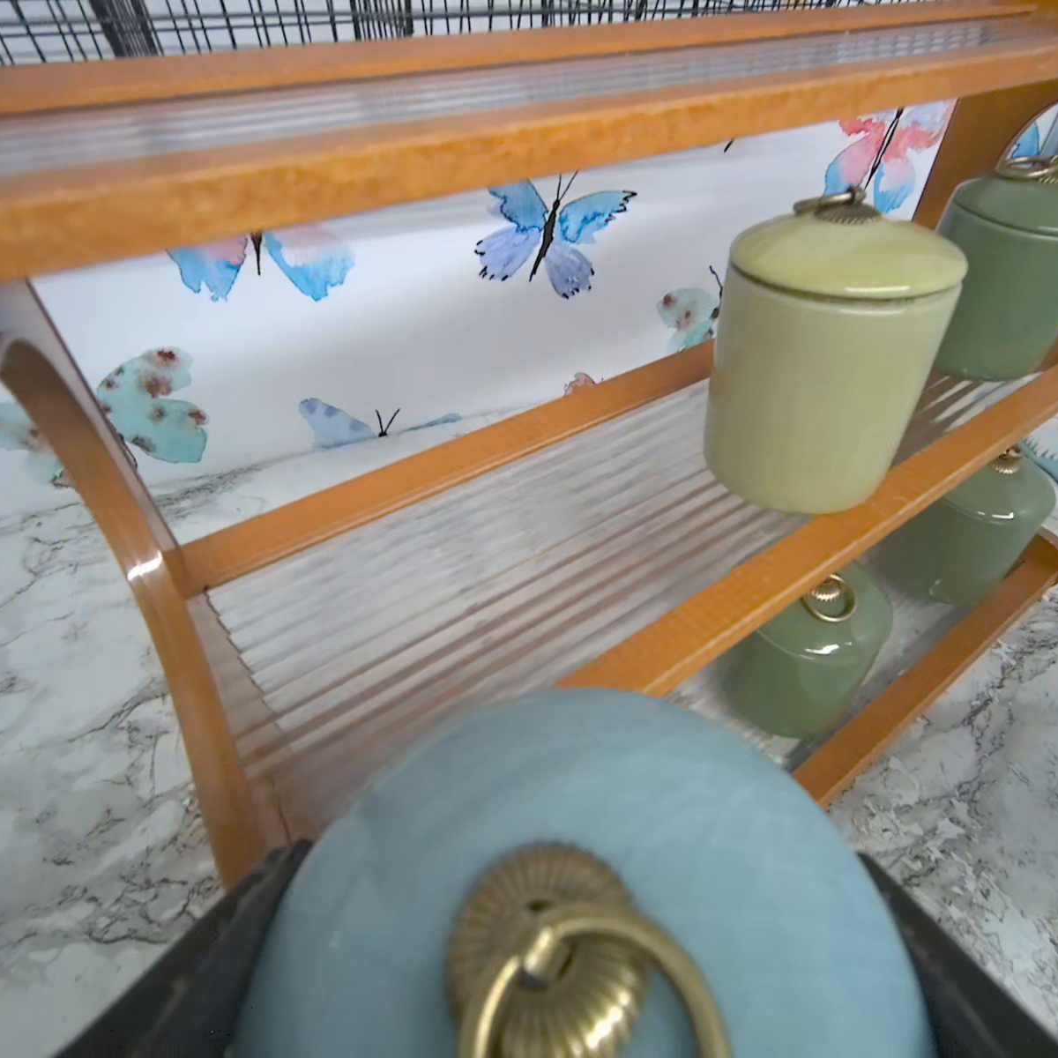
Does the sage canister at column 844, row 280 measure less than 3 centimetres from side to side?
No.
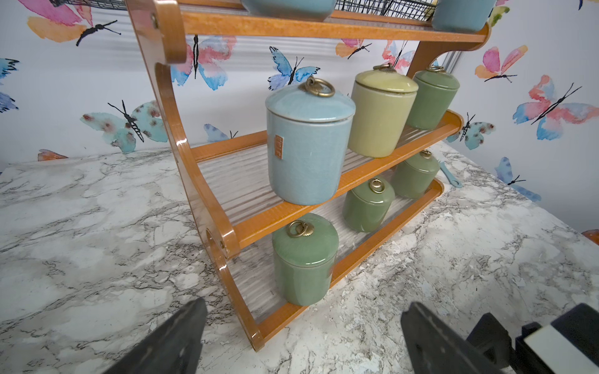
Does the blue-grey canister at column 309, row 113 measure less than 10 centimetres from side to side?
Yes.
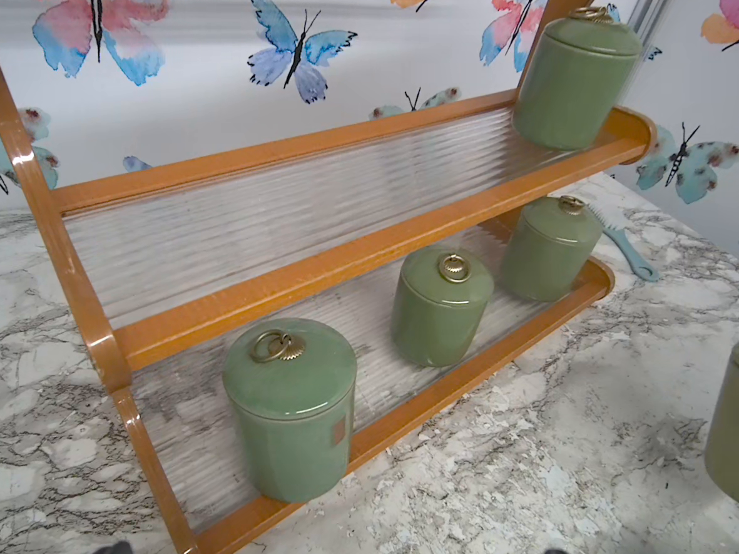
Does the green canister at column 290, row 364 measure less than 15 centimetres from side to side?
Yes.
